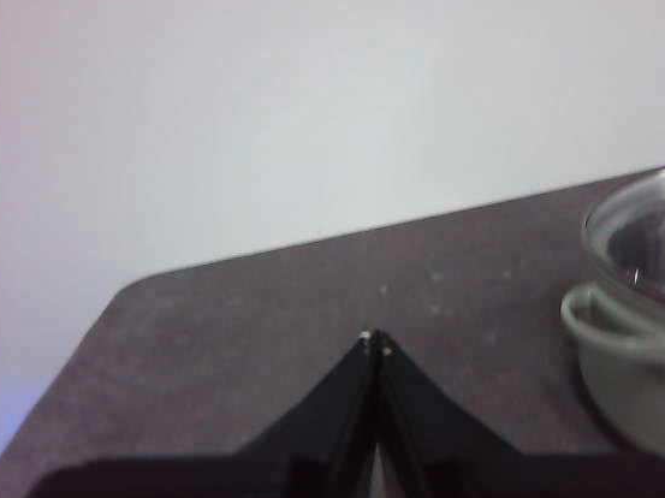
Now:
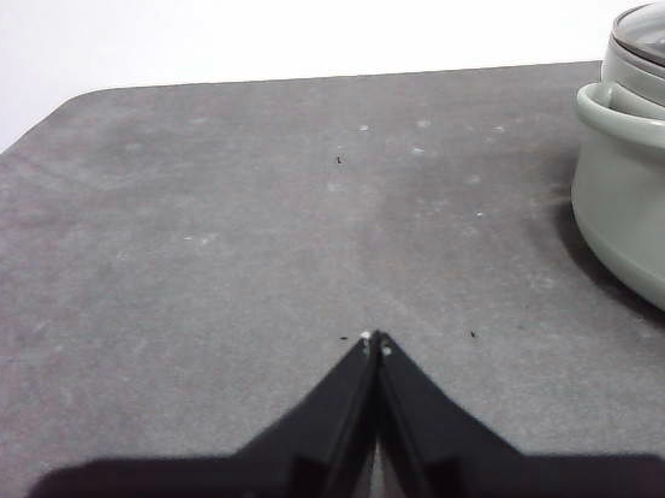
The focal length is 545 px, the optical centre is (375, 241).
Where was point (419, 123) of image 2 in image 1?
[432, 277]
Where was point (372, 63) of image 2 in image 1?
[382, 216]
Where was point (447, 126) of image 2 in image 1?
[459, 278]
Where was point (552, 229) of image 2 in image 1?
[569, 387]
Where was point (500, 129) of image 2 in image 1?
[508, 275]
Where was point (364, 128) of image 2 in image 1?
[384, 289]
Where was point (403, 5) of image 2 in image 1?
[403, 165]
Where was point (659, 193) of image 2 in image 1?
[647, 383]
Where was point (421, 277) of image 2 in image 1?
hidden
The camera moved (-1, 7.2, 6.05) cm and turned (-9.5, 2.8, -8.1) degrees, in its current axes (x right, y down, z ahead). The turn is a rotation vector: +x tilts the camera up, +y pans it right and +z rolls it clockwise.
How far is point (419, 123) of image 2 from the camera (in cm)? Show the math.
In image 1: (432, 277)
Lens distortion: small
Without the rotation = (432, 277) rotated by (9.5, -2.8, 8.1) degrees = (406, 193)
Parallax in y = 193 - 123 = 70 px
Pixels from centre = 193 - 241 = -48 px
Depth = (focal length · move down - pixels from centre · move ahead) / parallax = (545 · 7.2 - (-48) · 6.05) / 70 = (3924 - (-290.4)) / 70 = 4214.4 / 70 = 60.2 cm
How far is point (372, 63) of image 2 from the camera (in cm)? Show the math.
In image 1: (382, 216)
Lens distortion: small
Without the rotation = (382, 216) rotated by (9.5, -2.8, 8.1) degrees = (365, 124)
Parallax in y = 124 - 63 = 61 px
Pixels from centre = 124 - 241 = -117 px
Depth = (focal length · move down - pixels from centre · move ahead) / parallax = (545 · 7.2 - (-117) · 6.05) / 61 = (3924 - (-707.85)) / 61 = 4631.85 / 61 = 75.9 cm
